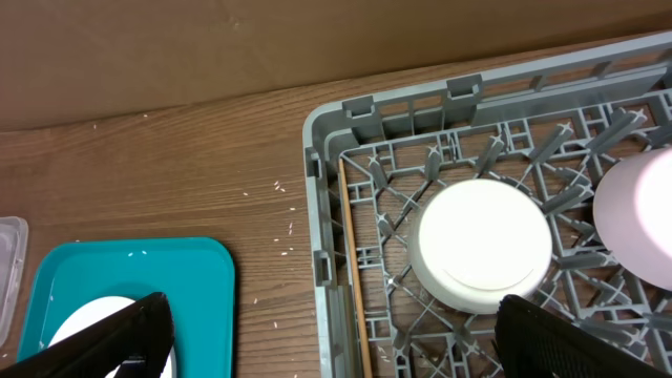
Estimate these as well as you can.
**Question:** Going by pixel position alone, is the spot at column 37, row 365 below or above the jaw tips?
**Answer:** below

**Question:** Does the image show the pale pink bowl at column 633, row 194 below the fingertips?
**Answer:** no

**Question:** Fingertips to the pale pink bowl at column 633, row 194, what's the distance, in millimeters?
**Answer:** 275 mm

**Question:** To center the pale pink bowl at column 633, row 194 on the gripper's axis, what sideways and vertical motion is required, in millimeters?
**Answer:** right by 223 mm, down by 38 mm

